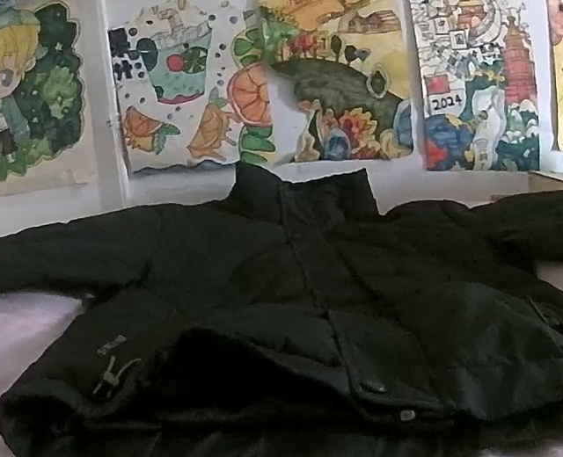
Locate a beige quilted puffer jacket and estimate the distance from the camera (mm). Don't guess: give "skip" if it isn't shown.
skip
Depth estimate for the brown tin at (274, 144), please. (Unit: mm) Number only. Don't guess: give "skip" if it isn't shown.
skip
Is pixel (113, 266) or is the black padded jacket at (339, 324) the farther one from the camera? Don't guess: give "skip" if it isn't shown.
pixel (113, 266)
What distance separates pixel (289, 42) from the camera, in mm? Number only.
967
